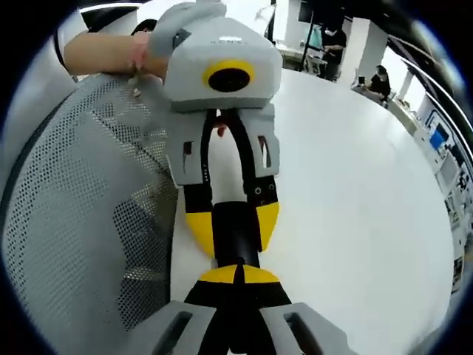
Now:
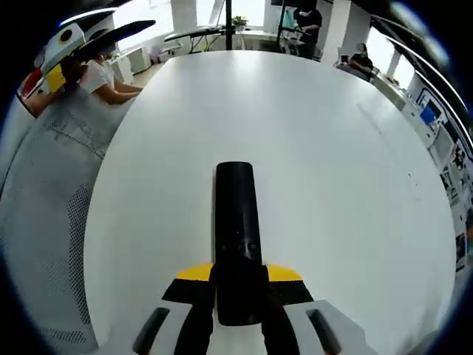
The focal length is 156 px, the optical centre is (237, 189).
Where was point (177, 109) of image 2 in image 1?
hidden
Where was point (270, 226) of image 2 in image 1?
[359, 248]
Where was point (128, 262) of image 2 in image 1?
hidden
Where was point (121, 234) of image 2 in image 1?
hidden
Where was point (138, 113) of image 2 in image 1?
hidden
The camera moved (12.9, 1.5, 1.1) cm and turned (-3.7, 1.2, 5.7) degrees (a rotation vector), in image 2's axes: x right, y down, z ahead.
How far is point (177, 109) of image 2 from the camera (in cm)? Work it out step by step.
In image 1: hidden, so can't triangulate
Estimated depth ≈ 22.6 cm
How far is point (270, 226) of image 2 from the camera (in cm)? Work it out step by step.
In image 1: (359, 248)
Lens distortion: too large to triangulate
Estimated depth ≈ 14.0 cm
